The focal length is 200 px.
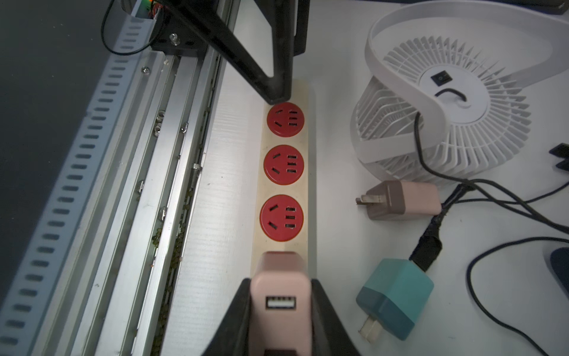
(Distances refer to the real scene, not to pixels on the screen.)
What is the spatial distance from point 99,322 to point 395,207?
0.263 m

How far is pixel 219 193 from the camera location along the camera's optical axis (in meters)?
0.205

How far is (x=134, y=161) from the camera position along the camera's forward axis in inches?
8.40

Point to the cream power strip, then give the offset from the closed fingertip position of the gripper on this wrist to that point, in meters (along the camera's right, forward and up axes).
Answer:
(284,138), offset (0.004, 0.097, 0.084)

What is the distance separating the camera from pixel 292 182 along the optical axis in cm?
17.8

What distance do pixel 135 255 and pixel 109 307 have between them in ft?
0.135

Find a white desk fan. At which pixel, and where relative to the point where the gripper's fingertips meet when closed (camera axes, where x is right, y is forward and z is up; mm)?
[456,123], offset (139, 62, 88)

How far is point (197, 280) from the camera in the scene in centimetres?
18.0

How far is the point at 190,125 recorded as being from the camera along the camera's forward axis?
227mm

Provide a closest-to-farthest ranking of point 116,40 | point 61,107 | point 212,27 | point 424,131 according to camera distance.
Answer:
point 212,27 < point 424,131 < point 61,107 < point 116,40

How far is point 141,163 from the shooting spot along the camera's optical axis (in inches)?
8.42

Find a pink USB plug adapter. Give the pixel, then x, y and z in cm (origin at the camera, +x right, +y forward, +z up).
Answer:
[280,277], at (0.0, 7.8, -3.7)

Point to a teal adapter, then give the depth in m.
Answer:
[397, 295], 0.142 m

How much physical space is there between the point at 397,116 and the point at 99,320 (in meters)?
0.295

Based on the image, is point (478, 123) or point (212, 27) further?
point (478, 123)

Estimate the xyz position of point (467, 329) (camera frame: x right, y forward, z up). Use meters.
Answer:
(0.160, 0.169, -0.122)

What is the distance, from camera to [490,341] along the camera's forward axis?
167 millimetres

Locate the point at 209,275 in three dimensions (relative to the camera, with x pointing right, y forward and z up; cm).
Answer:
(-6.5, 18.2, -8.5)

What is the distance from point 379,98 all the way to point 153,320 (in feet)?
0.854

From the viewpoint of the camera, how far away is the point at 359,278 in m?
0.181

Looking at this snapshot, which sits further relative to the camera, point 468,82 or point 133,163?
point 133,163
